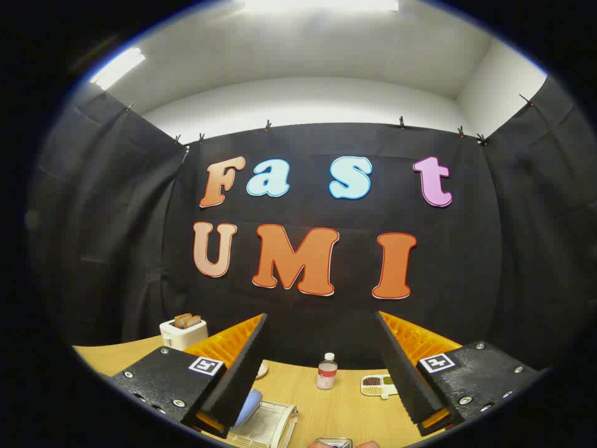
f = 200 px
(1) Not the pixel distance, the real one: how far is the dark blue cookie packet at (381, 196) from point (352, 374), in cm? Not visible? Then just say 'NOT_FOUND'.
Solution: NOT_FOUND
